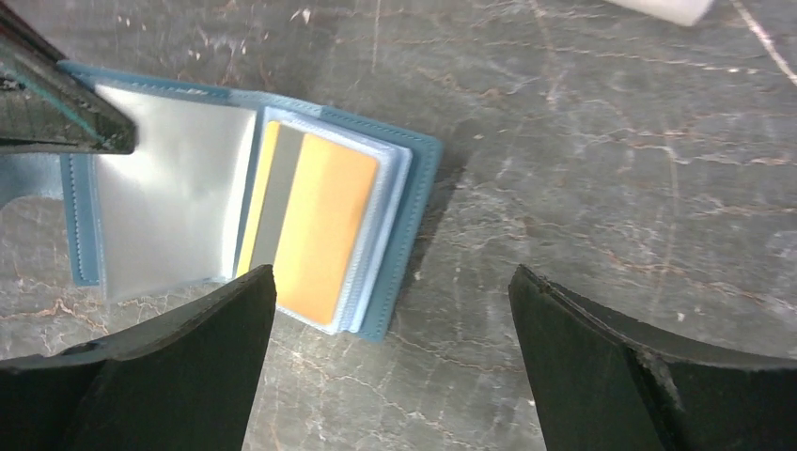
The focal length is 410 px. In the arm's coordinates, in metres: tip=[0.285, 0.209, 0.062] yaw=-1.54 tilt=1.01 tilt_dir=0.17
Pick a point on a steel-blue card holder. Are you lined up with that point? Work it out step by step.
Steel-blue card holder: at (424, 146)
Going straight down, the gripper lands at: (416, 272)
Gap right in the image ≈ 0.009 m
Gap up in the image ≈ 0.055 m
Image right, in the arm's axes = (cos(yaw), sin(yaw)) = (cos(-1.54), sin(-1.54)) = (0.031, -1.000)
Image up, in the arm's axes = (-sin(yaw), cos(yaw)) = (1.000, 0.031)
Move = gap right * image right + gap up * image up = 0.009 * (0.031, -1.000) + 0.055 * (1.000, 0.031) = (0.055, -0.007) m
Goal = tip + move = (0.285, 0.209) + (0.055, -0.007) = (0.340, 0.202) m
Length of the move = sqrt(0.055^2 + (-0.007)^2) = 0.055 m
Lined up (within 0.02 m)? 0.055 >= 0.02, so no
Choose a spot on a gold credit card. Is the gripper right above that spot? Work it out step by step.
Gold credit card: at (314, 176)
Going straight down, the gripper lands at: (416, 272)
Gap right in the image ≈ -0.038 m
Gap up in the image ≈ 0.042 m
Image right, in the arm's axes = (cos(yaw), sin(yaw)) = (cos(-1.54), sin(-1.54)) = (0.031, -1.000)
Image up, in the arm's axes = (-sin(yaw), cos(yaw)) = (1.000, 0.031)
Move = gap right * image right + gap up * image up = -0.038 * (0.031, -1.000) + 0.042 * (1.000, 0.031) = (0.041, 0.039) m
Goal = tip + move = (0.285, 0.209) + (0.041, 0.039) = (0.326, 0.248) m
Length of the move = sqrt(0.041^2 + 0.039^2) = 0.057 m
Lined up (within 0.02 m)? 0.057 >= 0.02, so no
